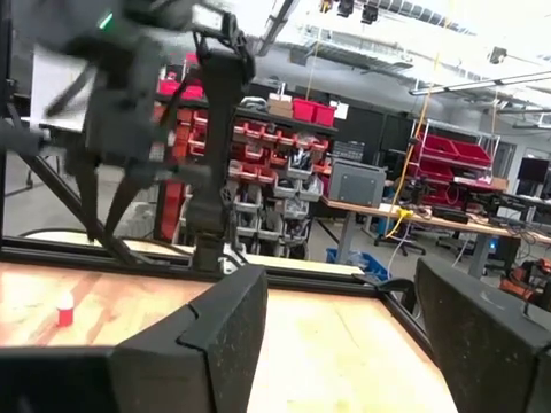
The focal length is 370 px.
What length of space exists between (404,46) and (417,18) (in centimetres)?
49.3

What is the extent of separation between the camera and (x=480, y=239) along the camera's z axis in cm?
288.2

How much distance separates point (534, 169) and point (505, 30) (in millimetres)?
1648

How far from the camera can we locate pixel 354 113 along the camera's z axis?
434.2cm

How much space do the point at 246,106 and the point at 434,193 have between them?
222.2 cm

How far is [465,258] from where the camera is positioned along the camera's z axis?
363.0 cm

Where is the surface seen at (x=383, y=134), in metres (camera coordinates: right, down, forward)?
(1.300, -0.858, 4.322)

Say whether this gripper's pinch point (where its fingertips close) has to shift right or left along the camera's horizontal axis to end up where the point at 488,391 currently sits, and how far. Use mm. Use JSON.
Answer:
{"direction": "right", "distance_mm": 21}

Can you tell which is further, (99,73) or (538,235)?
(538,235)

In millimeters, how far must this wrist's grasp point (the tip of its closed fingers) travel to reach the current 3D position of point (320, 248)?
3233

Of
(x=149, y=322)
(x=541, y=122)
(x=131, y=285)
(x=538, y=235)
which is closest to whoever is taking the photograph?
(x=149, y=322)

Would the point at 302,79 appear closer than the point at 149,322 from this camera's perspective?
No

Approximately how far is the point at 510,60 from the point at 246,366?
18.717 ft

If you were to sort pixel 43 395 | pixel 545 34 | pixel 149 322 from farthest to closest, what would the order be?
pixel 545 34 > pixel 149 322 > pixel 43 395

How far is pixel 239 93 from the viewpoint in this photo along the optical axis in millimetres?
616

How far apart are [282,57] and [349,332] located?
473.5 centimetres

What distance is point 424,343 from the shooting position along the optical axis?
595mm

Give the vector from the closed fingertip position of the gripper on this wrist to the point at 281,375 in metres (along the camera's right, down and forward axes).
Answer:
(-0.011, 0.199, 0.368)

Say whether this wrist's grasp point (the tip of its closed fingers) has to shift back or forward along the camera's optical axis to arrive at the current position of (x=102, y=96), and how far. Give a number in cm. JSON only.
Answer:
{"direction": "forward", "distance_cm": 21.6}

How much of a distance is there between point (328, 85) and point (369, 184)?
290.0 centimetres

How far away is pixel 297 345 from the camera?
1.794ft

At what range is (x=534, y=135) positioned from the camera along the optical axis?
474.9 cm

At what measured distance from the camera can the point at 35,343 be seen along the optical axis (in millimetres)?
465

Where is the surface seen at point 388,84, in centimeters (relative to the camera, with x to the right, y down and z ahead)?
(152.9, -165.0, 486.6)

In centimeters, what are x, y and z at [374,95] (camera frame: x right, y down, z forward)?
(134.4, -149.5, 488.5)

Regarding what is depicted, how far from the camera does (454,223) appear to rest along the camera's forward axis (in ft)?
8.111

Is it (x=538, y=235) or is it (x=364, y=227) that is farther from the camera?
(x=364, y=227)
